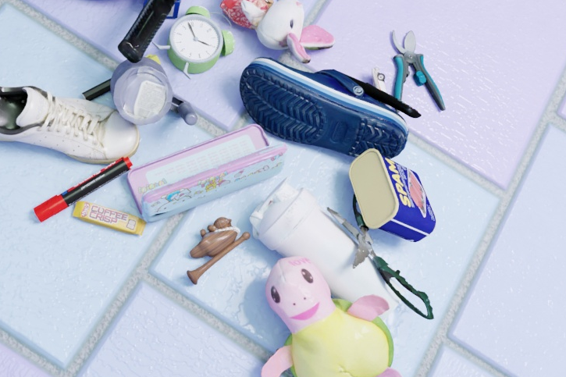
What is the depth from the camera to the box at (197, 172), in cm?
97.9
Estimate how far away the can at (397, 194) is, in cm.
99.1
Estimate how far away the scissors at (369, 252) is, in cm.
97.5
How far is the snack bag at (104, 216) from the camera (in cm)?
97.6
